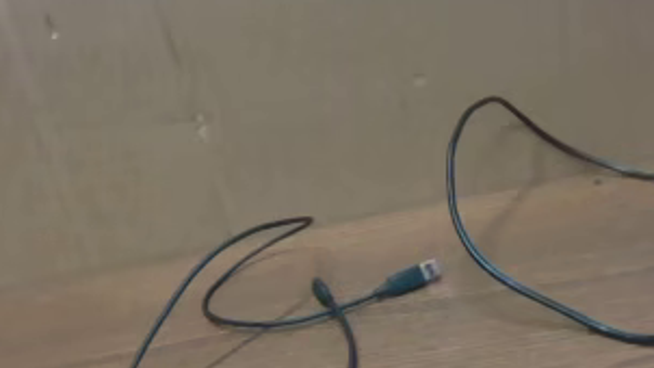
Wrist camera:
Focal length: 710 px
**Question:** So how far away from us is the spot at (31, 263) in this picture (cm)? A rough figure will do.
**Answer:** Somewhere near 68 cm.

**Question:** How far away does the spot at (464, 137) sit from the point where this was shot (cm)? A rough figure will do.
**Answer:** It's 61 cm away.

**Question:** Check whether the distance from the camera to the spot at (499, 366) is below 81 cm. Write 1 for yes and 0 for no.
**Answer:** 1

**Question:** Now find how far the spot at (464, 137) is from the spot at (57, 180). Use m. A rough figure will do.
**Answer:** They're about 0.37 m apart.

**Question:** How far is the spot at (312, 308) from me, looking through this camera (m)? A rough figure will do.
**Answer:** Close to 0.51 m.

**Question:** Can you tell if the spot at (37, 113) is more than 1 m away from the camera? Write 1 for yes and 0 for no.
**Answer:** 0

